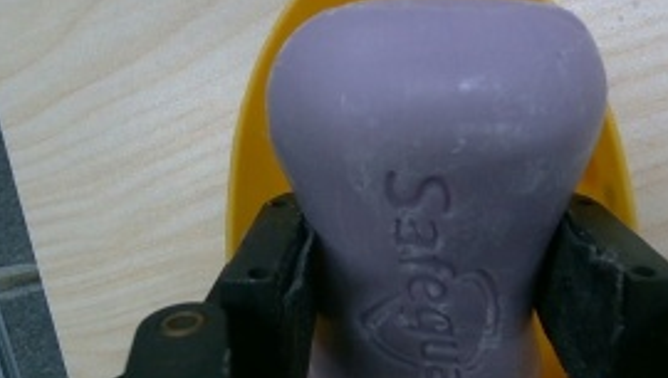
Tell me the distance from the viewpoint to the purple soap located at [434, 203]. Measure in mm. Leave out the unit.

70

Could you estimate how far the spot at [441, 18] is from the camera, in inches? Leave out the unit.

2.7

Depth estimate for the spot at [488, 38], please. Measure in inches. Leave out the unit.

2.7

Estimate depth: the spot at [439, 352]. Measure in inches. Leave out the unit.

3.3

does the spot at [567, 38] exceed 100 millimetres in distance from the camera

no

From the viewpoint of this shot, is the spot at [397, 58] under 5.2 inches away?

yes

